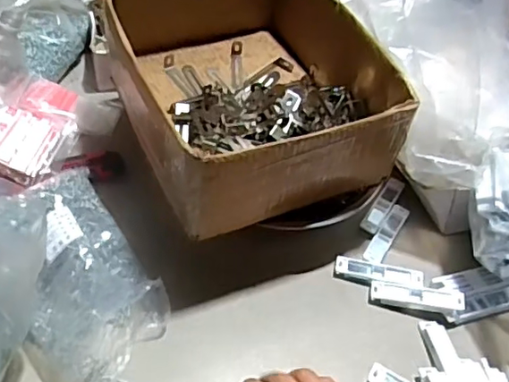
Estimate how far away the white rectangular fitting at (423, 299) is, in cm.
61.5
